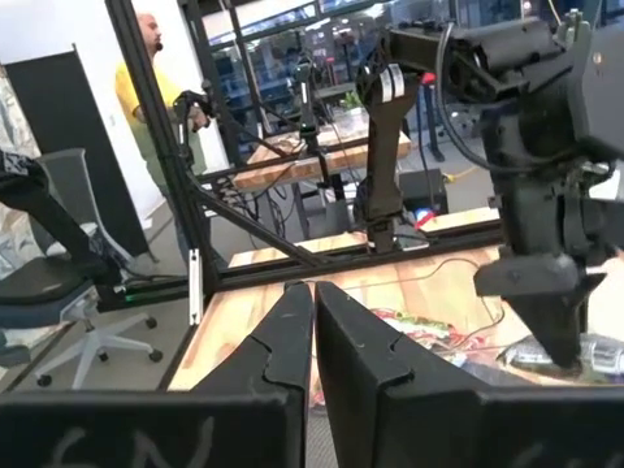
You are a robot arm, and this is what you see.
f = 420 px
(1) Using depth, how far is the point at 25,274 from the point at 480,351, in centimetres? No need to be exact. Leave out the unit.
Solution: 220
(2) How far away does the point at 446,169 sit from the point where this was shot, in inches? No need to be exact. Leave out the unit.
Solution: 148
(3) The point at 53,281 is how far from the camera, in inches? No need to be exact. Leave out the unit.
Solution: 73
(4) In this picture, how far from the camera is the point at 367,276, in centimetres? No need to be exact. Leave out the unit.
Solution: 82
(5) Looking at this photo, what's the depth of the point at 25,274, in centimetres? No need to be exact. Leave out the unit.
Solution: 201
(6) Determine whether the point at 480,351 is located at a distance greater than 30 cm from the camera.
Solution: yes
